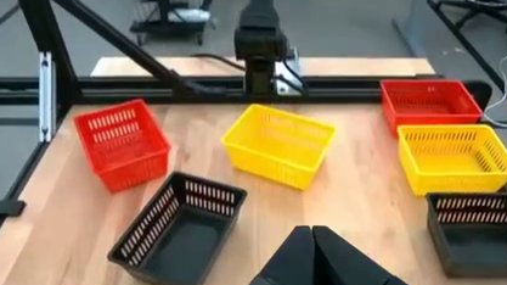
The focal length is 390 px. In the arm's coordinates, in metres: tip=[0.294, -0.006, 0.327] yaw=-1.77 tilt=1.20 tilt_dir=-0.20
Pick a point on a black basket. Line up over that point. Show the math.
Black basket: at (165, 250)
Spot straight below the gripper: below the picture
Error right in the picture ≈ -0.146 m
Error up in the picture ≈ 0.241 m
Picture right, in the arm's axes = (cos(yaw), sin(yaw)) = (cos(-1.77), sin(-1.77)) = (-0.198, -0.980)
Picture up, in the arm's axes = (-sin(yaw), cos(yaw)) = (0.980, -0.198)
Move = error right × picture right + error up × picture up = -0.146 × (-0.198, -0.980) + 0.241 × (0.980, -0.198) = (0.265, 0.095) m
New position = tip + move = (0.294, -0.006) + (0.265, 0.095) = (0.559, 0.089) m
Distance to move = √(0.265² + 0.095²) = 0.282 m
Lined up already (within 0.02 m)? 0.282 ≥ 0.02, so no
